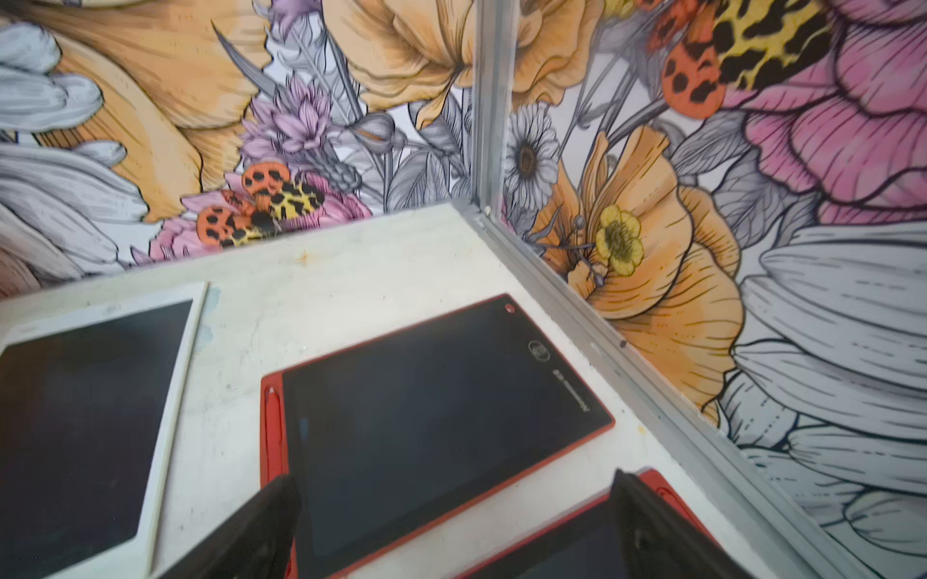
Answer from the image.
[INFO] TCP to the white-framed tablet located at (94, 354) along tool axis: 6.2 in
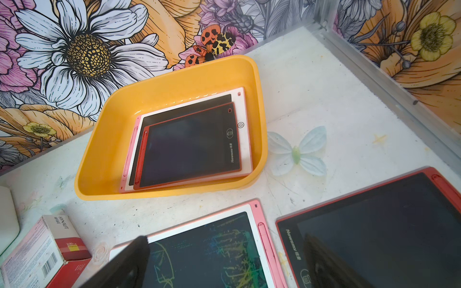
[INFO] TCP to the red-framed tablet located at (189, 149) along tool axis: 9.3 in
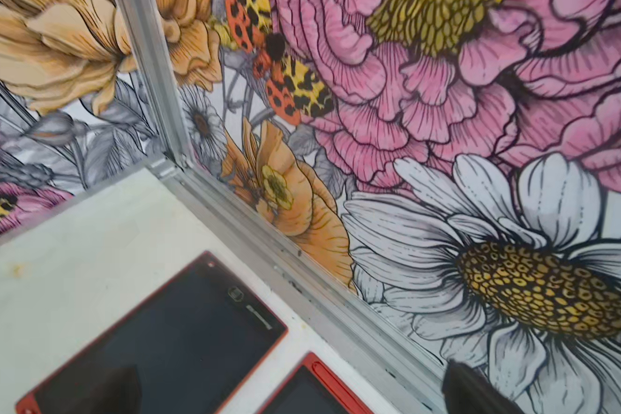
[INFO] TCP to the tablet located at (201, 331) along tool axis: 7.5 in
